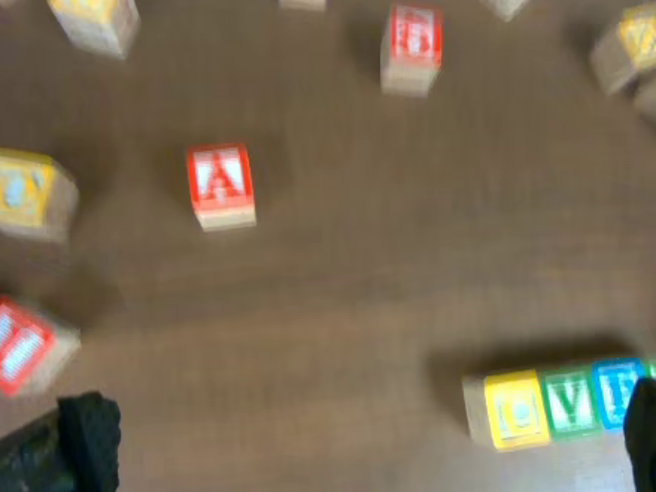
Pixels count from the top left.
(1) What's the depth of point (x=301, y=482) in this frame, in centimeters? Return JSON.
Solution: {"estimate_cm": 24.4}
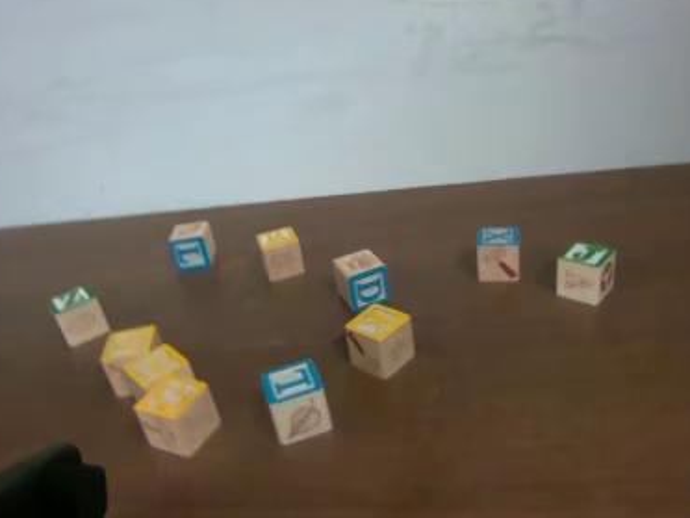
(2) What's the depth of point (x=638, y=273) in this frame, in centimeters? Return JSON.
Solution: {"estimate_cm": 42.5}
